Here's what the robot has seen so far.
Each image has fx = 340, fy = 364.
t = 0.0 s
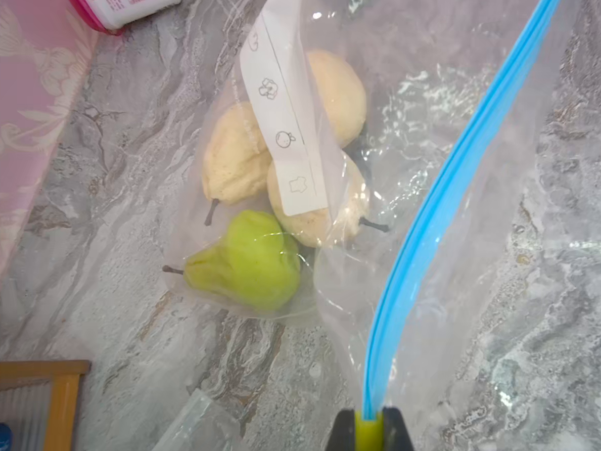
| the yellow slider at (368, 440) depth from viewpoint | 3.3 inches |
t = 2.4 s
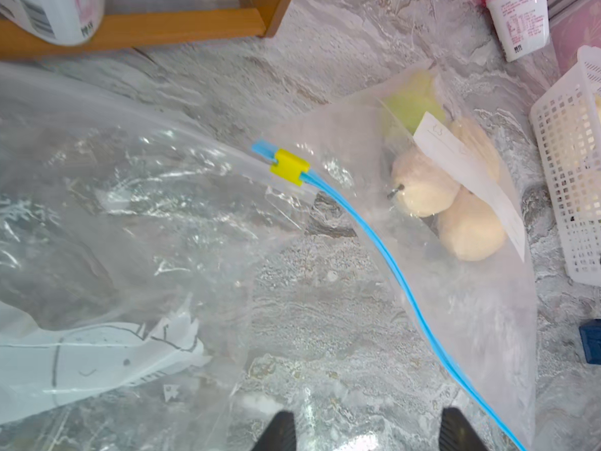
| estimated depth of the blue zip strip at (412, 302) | 13.2 inches |
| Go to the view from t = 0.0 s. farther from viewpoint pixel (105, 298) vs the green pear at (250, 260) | Pixel (105, 298) |
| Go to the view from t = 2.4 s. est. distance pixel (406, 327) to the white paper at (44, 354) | 11.1 inches |
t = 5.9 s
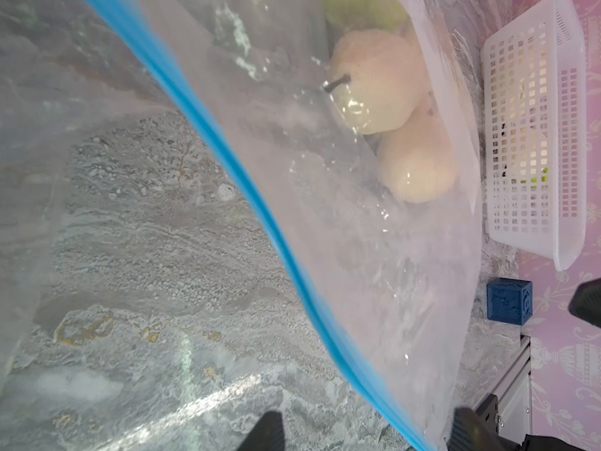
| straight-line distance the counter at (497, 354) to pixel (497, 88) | 15.7 inches |
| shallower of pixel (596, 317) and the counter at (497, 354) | Pixel (596, 317) |
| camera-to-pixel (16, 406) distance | 6.7 inches |
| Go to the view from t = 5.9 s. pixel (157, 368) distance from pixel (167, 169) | 4.0 inches |
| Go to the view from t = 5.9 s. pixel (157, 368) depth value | 8.0 inches |
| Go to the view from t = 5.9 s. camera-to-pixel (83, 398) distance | 7.2 inches |
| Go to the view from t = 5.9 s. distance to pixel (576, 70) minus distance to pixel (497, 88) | 3.3 inches |
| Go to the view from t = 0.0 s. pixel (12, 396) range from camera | 15.3 inches |
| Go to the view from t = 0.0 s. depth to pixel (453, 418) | 8.2 inches |
